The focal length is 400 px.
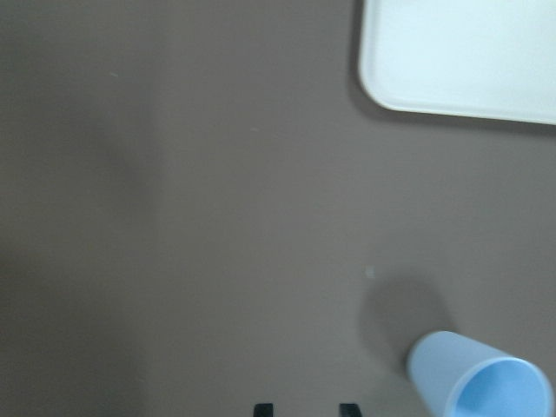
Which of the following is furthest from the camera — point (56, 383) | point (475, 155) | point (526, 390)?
point (475, 155)

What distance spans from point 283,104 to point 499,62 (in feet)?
0.613

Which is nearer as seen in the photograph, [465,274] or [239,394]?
[239,394]

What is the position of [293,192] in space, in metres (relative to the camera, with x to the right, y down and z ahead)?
(0.012, -0.015, 0.321)

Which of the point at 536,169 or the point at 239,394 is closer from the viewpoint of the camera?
the point at 239,394

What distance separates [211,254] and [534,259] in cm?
28.1

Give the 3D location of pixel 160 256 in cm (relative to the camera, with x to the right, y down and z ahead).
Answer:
(-9.0, 3.5, 31.0)

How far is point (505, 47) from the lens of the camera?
338 mm

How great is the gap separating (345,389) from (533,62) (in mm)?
320

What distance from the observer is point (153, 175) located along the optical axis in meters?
0.305

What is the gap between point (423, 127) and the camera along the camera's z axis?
13.12 inches

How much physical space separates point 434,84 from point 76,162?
0.941ft

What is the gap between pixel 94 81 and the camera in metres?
0.296

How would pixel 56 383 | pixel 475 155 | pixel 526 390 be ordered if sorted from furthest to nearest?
1. pixel 475 155
2. pixel 56 383
3. pixel 526 390

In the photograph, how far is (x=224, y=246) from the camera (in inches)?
12.43

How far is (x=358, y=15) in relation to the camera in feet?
1.048

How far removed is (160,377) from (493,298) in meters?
0.287

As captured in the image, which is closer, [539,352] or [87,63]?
[87,63]

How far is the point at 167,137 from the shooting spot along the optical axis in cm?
30.5

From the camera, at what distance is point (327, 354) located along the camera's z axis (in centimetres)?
33.2

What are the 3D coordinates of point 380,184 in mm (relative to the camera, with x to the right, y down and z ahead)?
(84, -22, 331)

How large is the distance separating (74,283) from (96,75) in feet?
0.510

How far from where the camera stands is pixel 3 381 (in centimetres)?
29.9
